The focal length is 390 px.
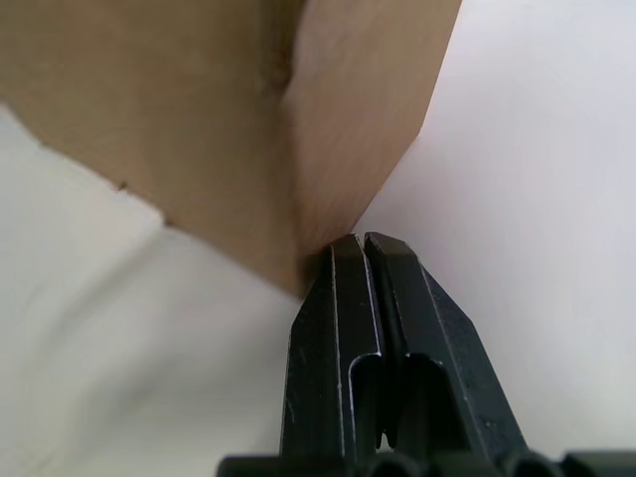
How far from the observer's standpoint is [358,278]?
2.76 inches

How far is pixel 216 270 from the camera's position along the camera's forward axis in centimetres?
9.9

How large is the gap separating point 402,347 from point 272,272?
0.039 meters

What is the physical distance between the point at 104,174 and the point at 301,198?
2.72 inches

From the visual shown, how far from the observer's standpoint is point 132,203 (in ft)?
0.352

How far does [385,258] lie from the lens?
7.3cm

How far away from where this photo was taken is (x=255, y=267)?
9.3cm

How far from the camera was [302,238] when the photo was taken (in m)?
0.074

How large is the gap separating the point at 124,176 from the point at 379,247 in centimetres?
6.6

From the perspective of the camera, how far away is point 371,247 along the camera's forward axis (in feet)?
0.254

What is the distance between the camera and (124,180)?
0.326 ft

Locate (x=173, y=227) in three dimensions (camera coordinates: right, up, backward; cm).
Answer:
(-3.9, 0.2, -10.4)

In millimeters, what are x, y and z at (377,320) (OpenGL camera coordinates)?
(9, -14, -64)

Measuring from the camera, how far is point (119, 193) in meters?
0.109

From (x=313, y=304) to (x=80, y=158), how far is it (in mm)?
82

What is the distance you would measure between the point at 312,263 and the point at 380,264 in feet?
0.052

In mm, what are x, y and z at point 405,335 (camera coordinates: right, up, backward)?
(13, -15, -60)
